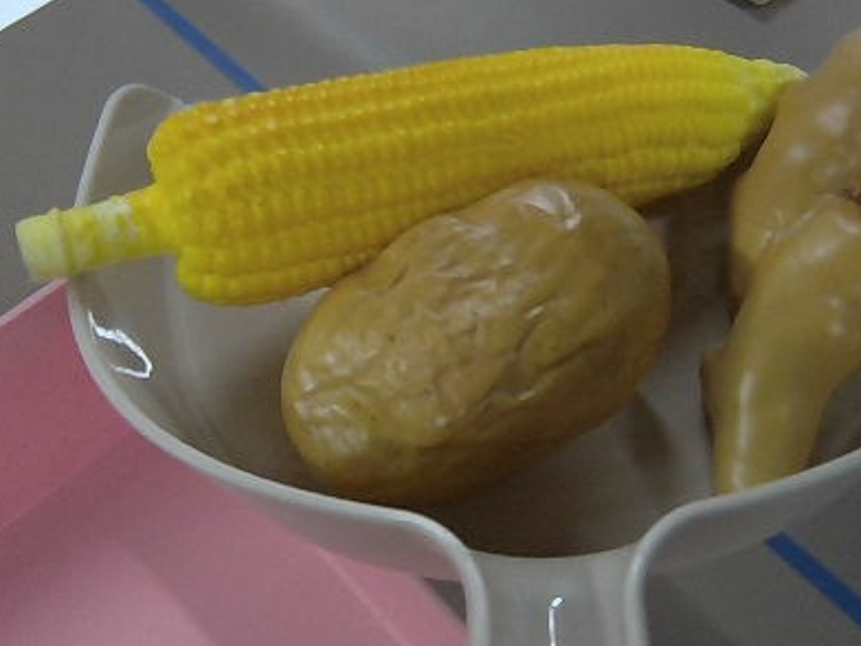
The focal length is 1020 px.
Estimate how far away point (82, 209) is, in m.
0.192
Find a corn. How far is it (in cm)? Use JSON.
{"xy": [282, 187], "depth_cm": 19.3}
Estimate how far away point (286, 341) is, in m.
0.226
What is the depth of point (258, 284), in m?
0.197
